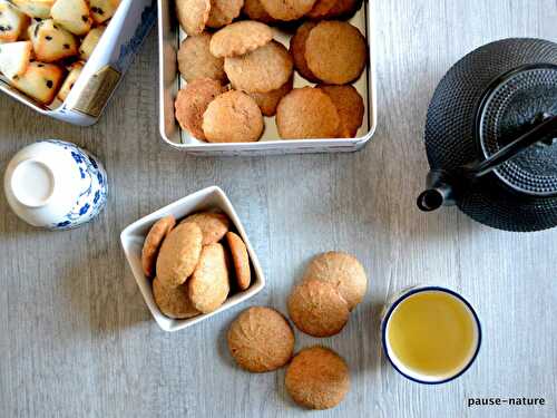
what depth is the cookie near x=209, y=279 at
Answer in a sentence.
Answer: The camera is 0.654 m from the cookie near x=209, y=279.
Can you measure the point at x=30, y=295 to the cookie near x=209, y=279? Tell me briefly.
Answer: Roughly 0.173 m.
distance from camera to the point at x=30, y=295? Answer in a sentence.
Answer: The point at x=30, y=295 sits about 0.739 m away.
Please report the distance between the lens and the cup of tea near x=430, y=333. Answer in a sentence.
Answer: It's roughly 0.696 m from the lens.
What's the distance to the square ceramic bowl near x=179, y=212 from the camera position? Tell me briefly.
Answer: Looks like 0.703 m.
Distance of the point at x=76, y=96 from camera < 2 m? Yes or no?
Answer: Yes.
